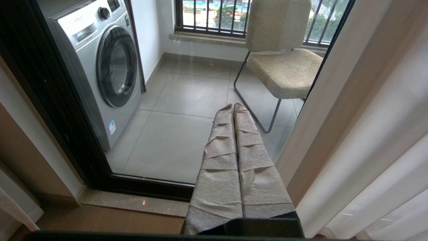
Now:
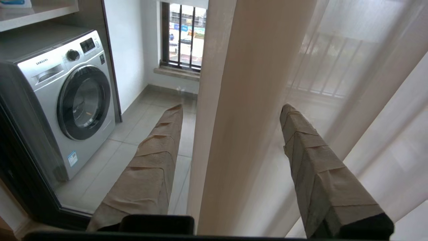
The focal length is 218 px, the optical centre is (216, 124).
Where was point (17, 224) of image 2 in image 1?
[76, 190]
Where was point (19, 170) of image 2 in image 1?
[74, 135]
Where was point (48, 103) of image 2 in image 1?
[89, 66]
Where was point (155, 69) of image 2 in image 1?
[170, 35]
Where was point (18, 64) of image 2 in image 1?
[58, 20]
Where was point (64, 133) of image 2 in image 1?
[104, 99]
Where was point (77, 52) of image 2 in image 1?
[106, 9]
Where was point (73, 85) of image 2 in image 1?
[106, 47]
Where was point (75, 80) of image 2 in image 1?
[108, 42]
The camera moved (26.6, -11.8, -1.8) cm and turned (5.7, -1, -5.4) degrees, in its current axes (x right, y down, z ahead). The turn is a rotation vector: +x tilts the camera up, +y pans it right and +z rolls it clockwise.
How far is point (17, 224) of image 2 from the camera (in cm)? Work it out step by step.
Match in image 1: (76, 190)
Lens distortion: small
With the camera's turn undone = (76, 190) rotated by (-5.7, 1, 5.4) degrees = (70, 200)
Parallax in x = 70 - 17 = 53 px
Pixels from centre = 70 - 216 = -146 px
Depth = (focal length · move right - pixels from centre · move ahead) / parallax = (218 · 26.6 - (-146) · (-1.8)) / 53 = (5798.8 - 262.8) / 53 = 5536 / 53 = 104.5 cm
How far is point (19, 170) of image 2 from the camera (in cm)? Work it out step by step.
Match in image 1: (74, 135)
Lens distortion: small
With the camera's turn undone = (74, 135) rotated by (-5.7, 1, 5.4) degrees = (77, 143)
Parallax in x = 77 - 19 = 58 px
Pixels from centre = 77 - 216 = -139 px
Depth = (focal length · move right - pixels from centre · move ahead) / parallax = (218 · 26.6 - (-139) · (-1.8)) / 58 = (5798.8 - 250.2) / 58 = 5548.6 / 58 = 95.7 cm
